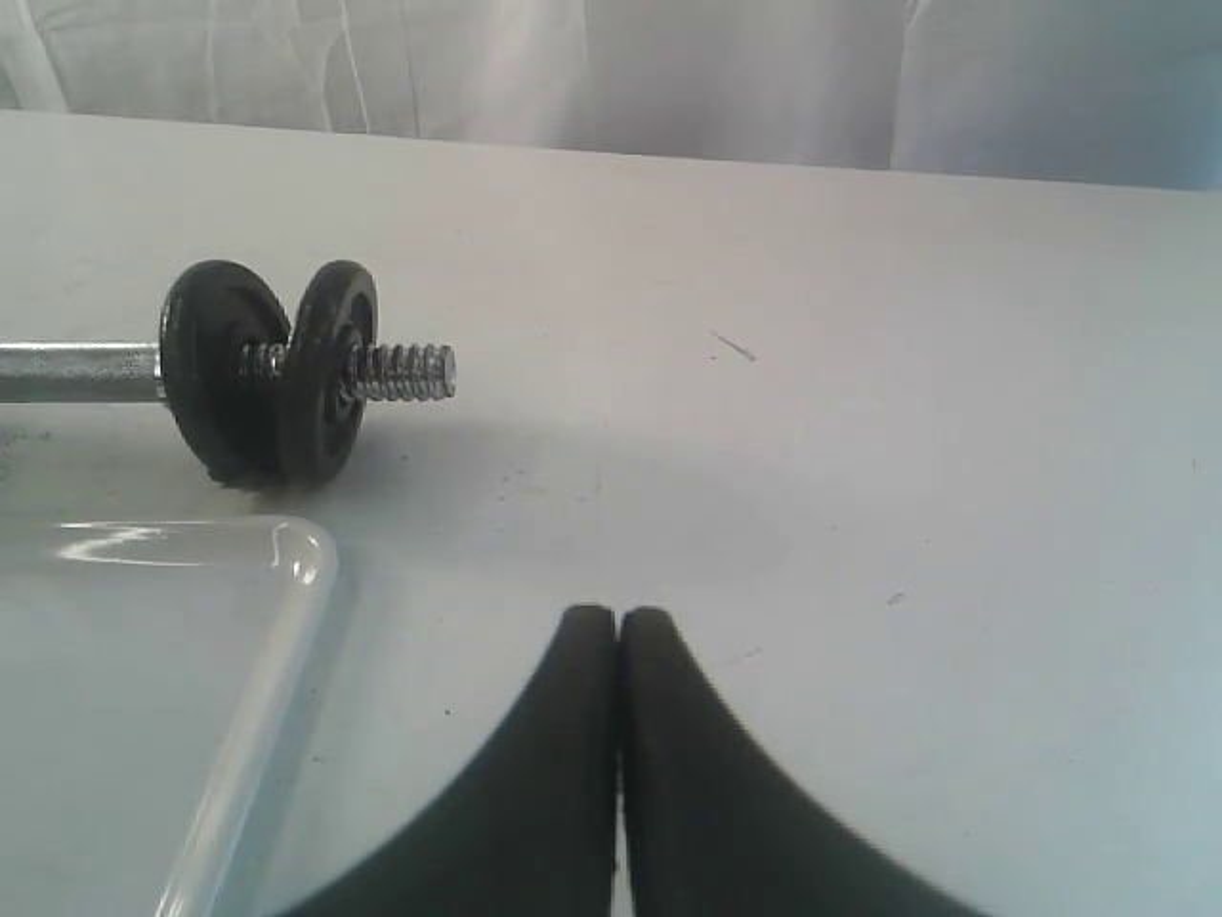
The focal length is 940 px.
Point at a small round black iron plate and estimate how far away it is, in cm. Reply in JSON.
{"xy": [218, 310], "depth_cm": 34.9}
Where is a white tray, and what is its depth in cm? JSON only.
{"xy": [155, 640], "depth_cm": 33.2}
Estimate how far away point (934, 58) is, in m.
0.625
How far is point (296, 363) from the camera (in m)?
0.339
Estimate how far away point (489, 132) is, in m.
0.734
